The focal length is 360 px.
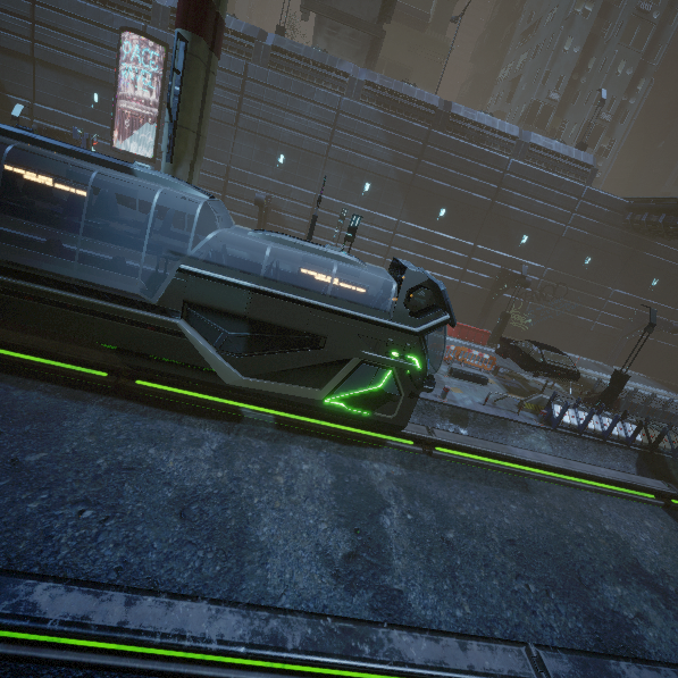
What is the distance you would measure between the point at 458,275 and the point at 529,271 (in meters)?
5.51

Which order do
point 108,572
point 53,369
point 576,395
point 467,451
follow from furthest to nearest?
point 576,395, point 467,451, point 53,369, point 108,572

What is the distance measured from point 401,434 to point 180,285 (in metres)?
8.15

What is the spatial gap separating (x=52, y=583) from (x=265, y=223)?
73.2 feet

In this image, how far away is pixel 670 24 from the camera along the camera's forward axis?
1368 inches

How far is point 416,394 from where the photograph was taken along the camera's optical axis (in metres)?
11.1

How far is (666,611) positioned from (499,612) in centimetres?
515

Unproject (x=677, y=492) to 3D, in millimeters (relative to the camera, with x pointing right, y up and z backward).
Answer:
(12897, -5826, -13754)

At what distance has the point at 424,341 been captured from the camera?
33.6ft

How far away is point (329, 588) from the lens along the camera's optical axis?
7.34m

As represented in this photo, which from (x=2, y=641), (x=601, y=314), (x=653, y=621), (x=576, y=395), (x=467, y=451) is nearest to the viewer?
(x=2, y=641)

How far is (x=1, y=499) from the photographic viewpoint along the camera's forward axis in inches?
280

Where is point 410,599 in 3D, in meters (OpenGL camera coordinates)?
(1.49, -5.38, -7.62)

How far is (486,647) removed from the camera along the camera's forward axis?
6403 millimetres

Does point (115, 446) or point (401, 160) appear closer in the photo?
point (115, 446)

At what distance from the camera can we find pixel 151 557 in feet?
22.7

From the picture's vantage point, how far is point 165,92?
2220 centimetres

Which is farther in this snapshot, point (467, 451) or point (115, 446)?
point (467, 451)

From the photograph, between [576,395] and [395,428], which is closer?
[395,428]

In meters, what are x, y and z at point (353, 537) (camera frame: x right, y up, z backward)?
(0.36, -4.64, -8.59)

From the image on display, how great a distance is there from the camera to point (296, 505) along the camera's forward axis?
29.4ft

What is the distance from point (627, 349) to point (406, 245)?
2134cm

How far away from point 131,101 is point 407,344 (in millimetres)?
24431
